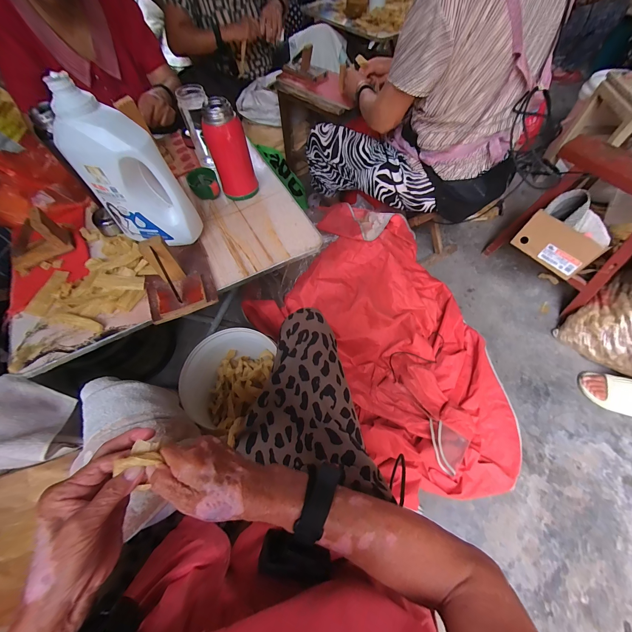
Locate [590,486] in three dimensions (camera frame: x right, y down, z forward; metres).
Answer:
(0.773, 0.480, 0.787)

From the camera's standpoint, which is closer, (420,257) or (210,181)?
(210,181)

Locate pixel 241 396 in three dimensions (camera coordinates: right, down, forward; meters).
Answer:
(-0.210, 0.226, 0.781)

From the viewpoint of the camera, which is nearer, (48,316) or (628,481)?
(48,316)

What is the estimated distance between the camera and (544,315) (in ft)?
3.505

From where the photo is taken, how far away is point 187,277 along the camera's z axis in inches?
21.08

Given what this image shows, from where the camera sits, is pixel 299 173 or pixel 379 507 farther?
pixel 299 173

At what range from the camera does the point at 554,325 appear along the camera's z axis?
103.9cm

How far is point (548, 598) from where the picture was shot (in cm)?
68.7

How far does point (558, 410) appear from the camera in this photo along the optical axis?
0.893m

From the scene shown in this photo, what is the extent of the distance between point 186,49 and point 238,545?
1665 millimetres

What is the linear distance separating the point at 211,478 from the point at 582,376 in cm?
120.0

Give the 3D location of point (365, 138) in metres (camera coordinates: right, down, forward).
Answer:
(0.158, -0.566, 0.889)

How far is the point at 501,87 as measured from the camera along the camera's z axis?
2.054ft

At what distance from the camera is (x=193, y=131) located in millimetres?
660

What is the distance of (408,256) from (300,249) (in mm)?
668

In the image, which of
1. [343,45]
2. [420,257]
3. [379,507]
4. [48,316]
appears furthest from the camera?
[343,45]

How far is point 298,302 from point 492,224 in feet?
3.315

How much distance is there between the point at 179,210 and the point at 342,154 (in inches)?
23.56

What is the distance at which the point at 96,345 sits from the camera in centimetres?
49.8

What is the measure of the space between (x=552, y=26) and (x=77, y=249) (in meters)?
1.141

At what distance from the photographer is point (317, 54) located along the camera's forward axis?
1359 mm

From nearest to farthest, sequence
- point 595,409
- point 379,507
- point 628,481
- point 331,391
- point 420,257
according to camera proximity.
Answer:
point 379,507
point 331,391
point 628,481
point 595,409
point 420,257
